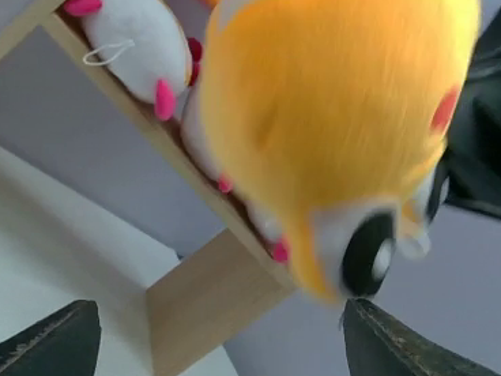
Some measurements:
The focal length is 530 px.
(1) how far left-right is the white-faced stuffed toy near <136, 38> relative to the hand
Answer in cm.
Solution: From here, 8.1 centimetres left.
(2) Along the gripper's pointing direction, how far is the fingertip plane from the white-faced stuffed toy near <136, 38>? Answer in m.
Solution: Something like 0.336 metres.
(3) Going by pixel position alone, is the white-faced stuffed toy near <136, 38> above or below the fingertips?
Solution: In the frame, the white-faced stuffed toy near <136, 38> is above the fingertips.
